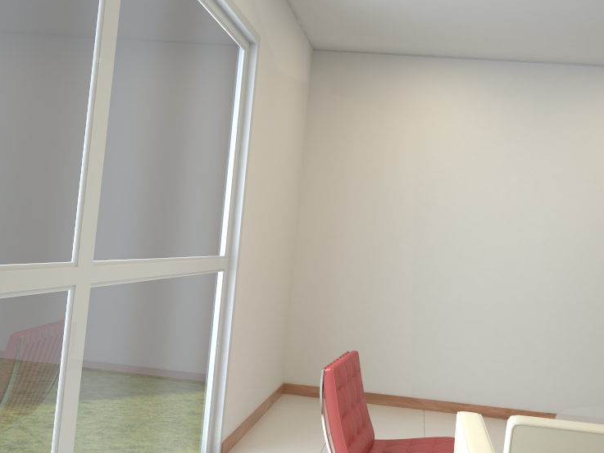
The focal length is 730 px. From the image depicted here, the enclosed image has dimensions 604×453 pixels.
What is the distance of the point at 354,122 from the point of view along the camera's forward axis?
665 cm

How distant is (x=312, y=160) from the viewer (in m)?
6.71

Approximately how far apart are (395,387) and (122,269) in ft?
13.3

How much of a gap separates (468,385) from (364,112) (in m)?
2.63

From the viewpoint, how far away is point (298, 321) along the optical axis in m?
6.68

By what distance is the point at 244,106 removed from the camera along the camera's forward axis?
464 cm

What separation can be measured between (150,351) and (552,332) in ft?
13.5

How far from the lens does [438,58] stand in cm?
654

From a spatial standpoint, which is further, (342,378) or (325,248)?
(325,248)

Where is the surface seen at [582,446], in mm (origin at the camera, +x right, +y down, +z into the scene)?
(873, 686, 2247)

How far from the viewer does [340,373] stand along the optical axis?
363 centimetres

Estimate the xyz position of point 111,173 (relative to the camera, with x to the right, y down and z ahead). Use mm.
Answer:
(-736, -207, 2831)

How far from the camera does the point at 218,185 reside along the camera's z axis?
4285 millimetres

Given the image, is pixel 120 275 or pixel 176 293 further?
pixel 176 293

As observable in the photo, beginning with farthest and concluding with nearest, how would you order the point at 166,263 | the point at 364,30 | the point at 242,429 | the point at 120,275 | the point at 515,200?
1. the point at 515,200
2. the point at 364,30
3. the point at 242,429
4. the point at 166,263
5. the point at 120,275

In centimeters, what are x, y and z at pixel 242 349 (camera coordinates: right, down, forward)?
(-40, 84, 499)

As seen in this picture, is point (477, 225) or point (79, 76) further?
point (477, 225)

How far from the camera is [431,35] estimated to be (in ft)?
19.5

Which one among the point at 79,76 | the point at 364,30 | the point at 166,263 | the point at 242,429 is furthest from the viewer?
the point at 364,30

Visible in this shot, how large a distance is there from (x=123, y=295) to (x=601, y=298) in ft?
15.3

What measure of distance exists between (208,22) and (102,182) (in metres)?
1.43

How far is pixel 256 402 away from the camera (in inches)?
221

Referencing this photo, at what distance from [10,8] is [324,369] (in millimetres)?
2200
